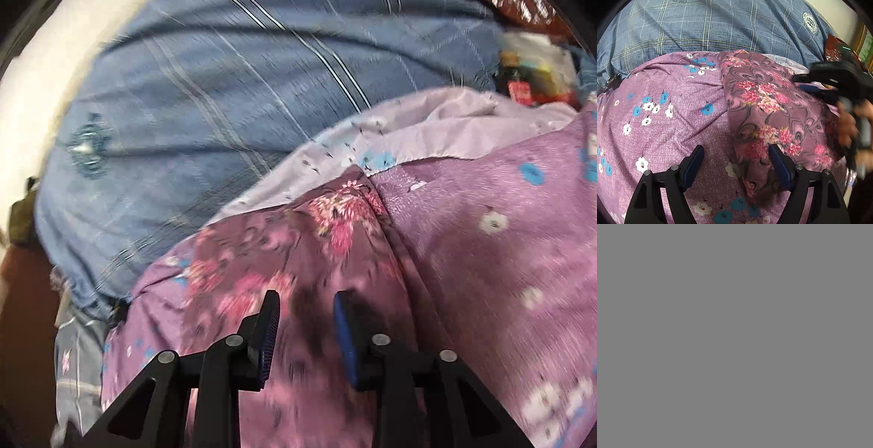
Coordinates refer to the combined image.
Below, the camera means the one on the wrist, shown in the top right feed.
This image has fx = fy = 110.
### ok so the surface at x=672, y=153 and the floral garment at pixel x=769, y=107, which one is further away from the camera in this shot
the floral garment at pixel x=769, y=107

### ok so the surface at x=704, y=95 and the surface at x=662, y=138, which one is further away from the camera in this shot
the surface at x=704, y=95

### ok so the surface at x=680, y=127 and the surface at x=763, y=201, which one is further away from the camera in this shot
the surface at x=680, y=127

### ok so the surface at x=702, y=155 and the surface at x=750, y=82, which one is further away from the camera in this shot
the surface at x=750, y=82

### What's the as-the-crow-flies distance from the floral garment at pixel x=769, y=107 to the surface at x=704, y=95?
about 11.0 cm

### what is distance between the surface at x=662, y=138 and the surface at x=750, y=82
about 15.1 cm

